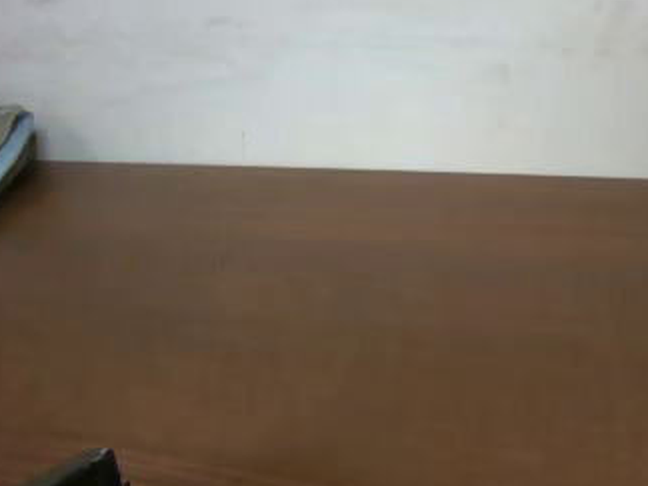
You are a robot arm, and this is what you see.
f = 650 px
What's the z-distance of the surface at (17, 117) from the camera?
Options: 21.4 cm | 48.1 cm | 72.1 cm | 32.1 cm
72.1 cm

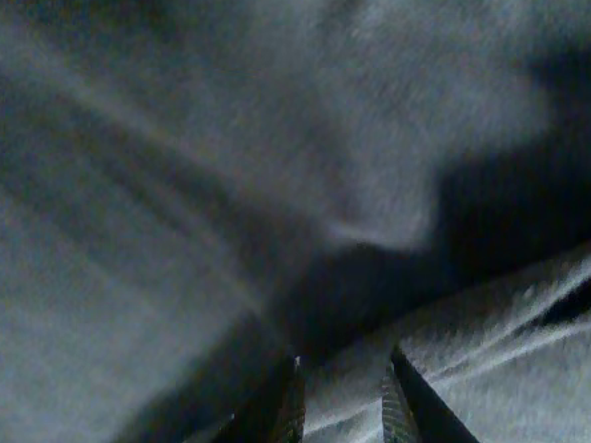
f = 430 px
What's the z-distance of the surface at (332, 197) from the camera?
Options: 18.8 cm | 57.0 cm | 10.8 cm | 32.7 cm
10.8 cm

